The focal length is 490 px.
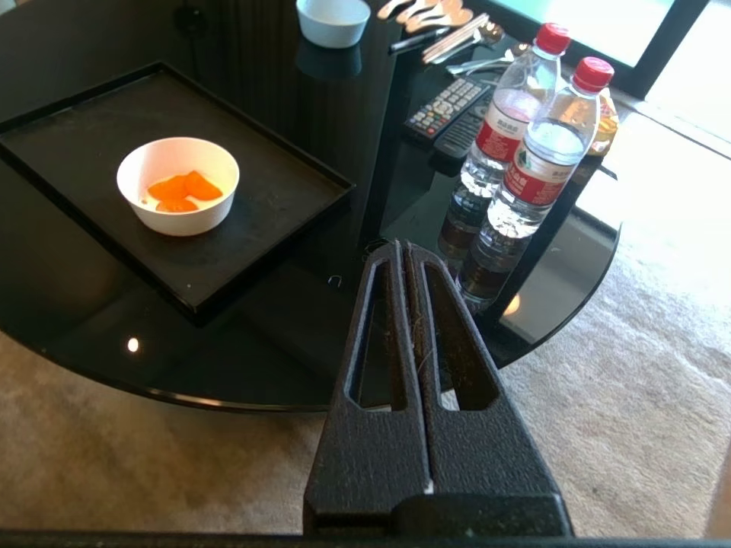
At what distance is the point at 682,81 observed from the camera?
1.840 m

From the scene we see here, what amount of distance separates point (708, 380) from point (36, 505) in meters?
1.286

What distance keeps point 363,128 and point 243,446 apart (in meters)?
0.550

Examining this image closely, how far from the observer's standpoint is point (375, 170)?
2.089 ft

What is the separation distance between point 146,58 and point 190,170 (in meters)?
0.277

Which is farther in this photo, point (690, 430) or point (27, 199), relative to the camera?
point (690, 430)

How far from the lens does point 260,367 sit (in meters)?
0.442

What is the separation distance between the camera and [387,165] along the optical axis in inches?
25.45

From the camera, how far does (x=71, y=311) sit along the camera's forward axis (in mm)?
449

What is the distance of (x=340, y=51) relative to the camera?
81.1 centimetres

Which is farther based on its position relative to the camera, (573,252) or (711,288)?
(711,288)

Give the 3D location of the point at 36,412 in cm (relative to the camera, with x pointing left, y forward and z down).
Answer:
(54.7, 80.5, 23.0)

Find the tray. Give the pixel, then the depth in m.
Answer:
(272, 190), 0.576 m

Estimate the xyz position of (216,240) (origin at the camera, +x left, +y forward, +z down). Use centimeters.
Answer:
(15.7, 51.8, -3.5)

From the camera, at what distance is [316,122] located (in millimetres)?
681

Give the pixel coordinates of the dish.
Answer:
(178, 185)

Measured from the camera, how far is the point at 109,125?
60.7 centimetres

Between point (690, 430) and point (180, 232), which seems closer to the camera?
point (180, 232)

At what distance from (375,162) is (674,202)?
3.893 feet
